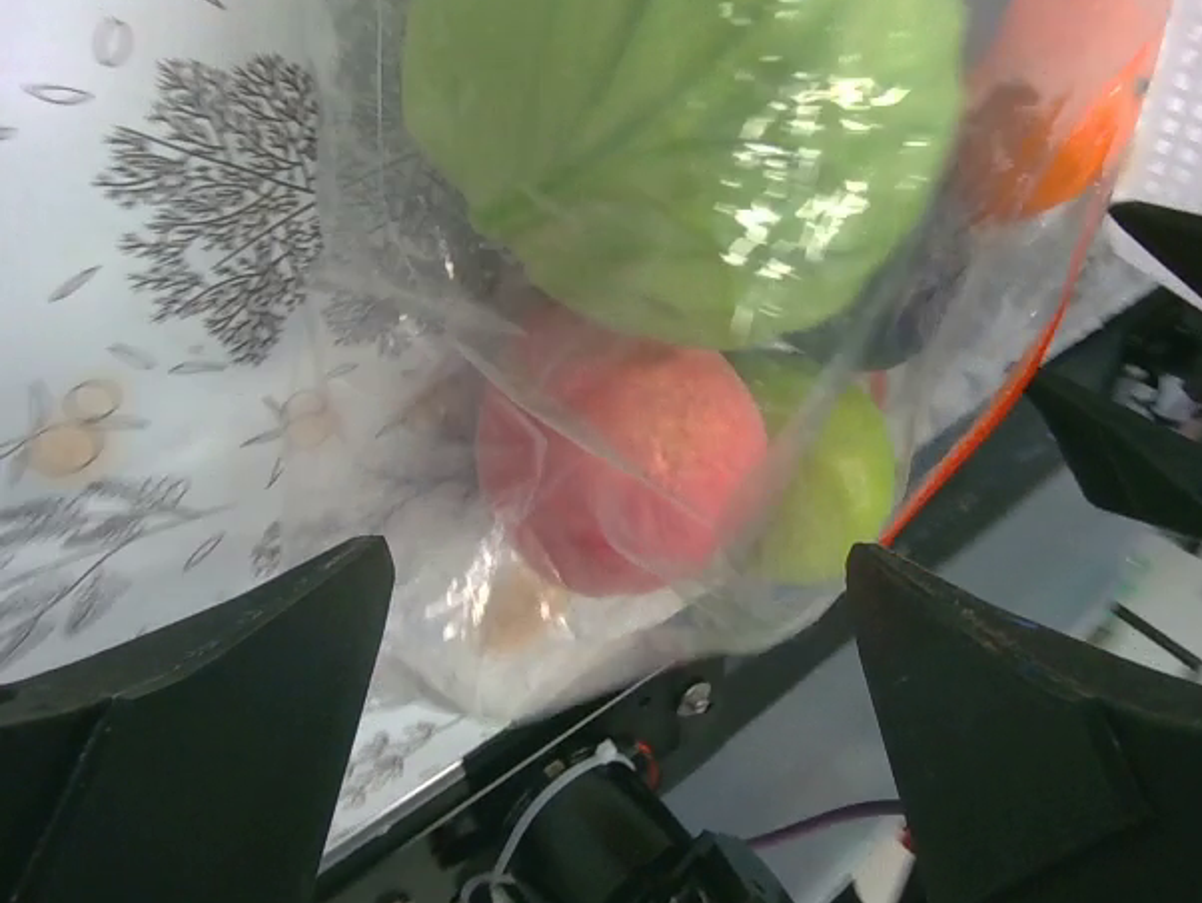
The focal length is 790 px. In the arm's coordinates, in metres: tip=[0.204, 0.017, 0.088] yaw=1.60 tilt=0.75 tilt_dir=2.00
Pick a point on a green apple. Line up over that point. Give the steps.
Green apple: at (835, 506)
Where the gripper would land: (416, 400)
Gap right in the image ≈ 0.083 m
Gap up in the image ≈ -0.031 m
Image right, in the arm's axes = (cos(yaw), sin(yaw)) = (cos(1.60), sin(1.60)) = (-0.029, 1.000)
Image up, in the arm's axes = (-sin(yaw), cos(yaw)) = (-1.000, -0.029)
Move = gap right × image right + gap up × image up = 0.083 × (-0.029, 1.000) + (-0.031) × (-1.000, -0.029) = (0.029, 0.084) m
New position = tip + move = (0.204, 0.017) + (0.029, 0.084) = (0.233, 0.101) m
Distance to move = √(0.029² + 0.084²) = 0.089 m
Lined up before the move (within 0.02 m)? 0.089 ≥ 0.02, so no
